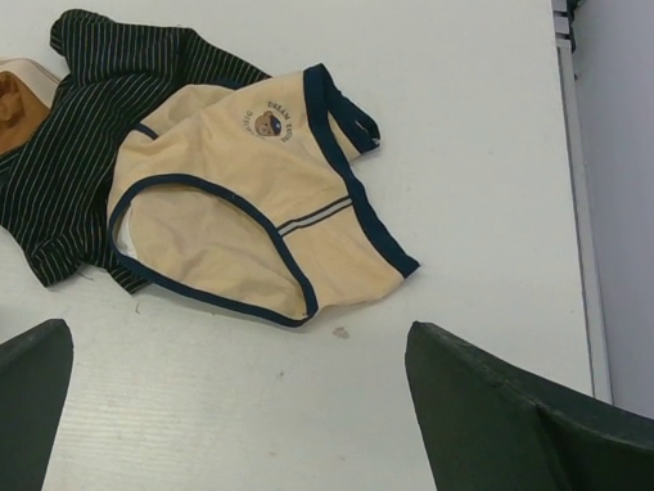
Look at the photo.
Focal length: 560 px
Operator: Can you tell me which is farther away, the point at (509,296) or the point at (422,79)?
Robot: The point at (422,79)
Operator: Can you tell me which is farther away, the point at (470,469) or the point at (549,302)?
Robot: The point at (549,302)
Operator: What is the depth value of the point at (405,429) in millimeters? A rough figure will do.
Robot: 383mm
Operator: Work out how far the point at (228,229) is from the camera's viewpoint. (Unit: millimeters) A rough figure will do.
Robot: 406mm
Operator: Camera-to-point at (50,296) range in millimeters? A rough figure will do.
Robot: 376mm
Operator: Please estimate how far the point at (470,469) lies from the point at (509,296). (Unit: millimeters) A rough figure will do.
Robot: 345mm
